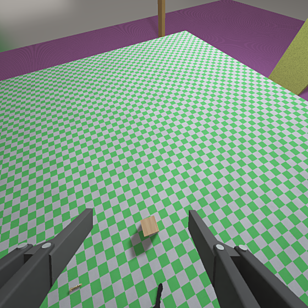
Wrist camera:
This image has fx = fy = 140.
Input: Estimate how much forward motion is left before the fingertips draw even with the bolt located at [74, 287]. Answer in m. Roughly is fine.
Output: Approx. 0.06m.
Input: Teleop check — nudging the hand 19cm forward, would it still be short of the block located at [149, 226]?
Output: No.
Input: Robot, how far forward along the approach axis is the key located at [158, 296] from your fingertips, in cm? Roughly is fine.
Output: Approx. 5cm.
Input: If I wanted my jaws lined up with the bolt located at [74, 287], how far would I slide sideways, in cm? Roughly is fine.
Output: 11cm to the left.
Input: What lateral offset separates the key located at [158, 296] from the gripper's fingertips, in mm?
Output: 22mm to the right.
